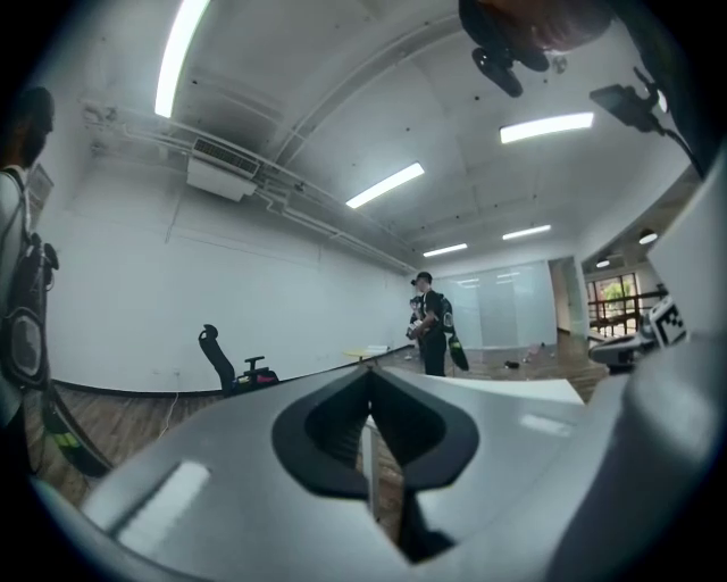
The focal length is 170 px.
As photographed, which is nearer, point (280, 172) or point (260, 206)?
point (280, 172)

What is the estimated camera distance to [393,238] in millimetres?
4720

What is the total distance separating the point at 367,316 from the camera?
4071 mm

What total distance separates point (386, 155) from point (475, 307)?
429.7cm

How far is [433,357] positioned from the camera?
1.635m

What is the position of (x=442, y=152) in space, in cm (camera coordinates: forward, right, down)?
(214.7, 118.6, -206.8)

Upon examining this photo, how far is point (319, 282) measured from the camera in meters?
3.153

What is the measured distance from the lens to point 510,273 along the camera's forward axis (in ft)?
12.521

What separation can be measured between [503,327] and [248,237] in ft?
19.243

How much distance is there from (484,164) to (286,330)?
14.295 ft

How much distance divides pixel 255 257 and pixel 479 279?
527.3 centimetres

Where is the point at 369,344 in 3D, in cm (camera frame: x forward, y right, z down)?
(400.7, 9.7, 140.9)

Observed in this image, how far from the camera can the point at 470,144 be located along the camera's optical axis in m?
1.959

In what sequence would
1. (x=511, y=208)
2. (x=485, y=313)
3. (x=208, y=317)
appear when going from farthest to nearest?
(x=485, y=313)
(x=511, y=208)
(x=208, y=317)

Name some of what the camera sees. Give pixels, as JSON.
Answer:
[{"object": "table", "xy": [531, 388]}]

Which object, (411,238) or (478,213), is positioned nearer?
(478,213)

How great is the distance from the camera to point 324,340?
306.0cm

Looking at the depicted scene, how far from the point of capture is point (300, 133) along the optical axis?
1.668m
